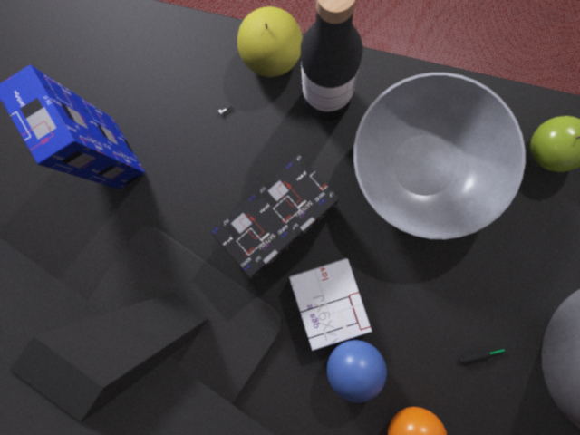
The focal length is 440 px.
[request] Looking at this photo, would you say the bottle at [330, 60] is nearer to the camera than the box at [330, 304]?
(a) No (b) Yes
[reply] (b)
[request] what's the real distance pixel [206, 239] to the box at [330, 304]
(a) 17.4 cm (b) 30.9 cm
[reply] (a)
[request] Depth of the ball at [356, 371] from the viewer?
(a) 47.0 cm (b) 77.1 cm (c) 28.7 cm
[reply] (a)
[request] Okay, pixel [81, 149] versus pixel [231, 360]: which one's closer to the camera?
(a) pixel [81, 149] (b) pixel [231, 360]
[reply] (a)
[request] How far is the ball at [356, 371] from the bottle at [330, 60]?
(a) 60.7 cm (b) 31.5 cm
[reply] (b)
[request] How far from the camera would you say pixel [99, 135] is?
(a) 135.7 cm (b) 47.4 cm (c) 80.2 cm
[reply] (b)
